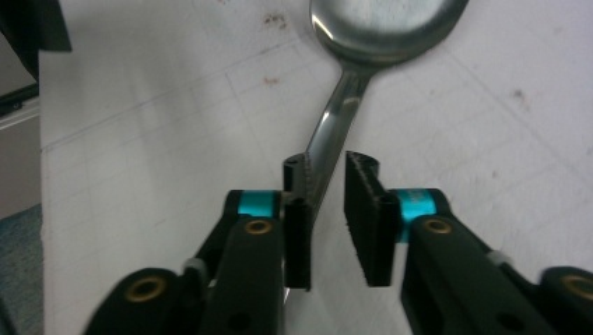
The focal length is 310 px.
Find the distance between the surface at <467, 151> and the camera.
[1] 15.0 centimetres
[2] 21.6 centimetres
[1] 15.0 centimetres
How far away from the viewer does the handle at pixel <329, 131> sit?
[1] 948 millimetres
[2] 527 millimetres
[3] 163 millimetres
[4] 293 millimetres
[3] 163 millimetres
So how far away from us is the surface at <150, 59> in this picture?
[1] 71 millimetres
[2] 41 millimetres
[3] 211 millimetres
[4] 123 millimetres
[3] 211 millimetres
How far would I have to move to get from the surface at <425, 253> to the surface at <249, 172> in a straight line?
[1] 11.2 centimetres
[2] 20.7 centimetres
[1] 11.2 centimetres
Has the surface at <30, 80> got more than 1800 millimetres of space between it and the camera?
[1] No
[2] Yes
[1] No
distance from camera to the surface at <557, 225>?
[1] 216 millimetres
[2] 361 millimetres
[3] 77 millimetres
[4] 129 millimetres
[4] 129 millimetres
